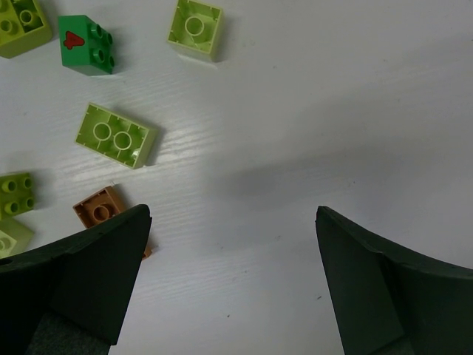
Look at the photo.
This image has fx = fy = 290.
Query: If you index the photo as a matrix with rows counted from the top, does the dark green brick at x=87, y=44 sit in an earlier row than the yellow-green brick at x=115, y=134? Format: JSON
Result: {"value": "yes"}
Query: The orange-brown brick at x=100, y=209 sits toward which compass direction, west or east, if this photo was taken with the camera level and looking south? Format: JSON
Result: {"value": "east"}
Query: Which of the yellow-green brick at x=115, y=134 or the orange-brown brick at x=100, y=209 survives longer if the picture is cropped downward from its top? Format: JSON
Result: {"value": "the orange-brown brick"}
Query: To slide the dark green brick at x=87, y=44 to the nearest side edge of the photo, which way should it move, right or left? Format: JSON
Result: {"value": "left"}
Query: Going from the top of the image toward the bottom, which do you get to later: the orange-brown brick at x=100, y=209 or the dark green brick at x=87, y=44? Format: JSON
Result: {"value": "the orange-brown brick"}
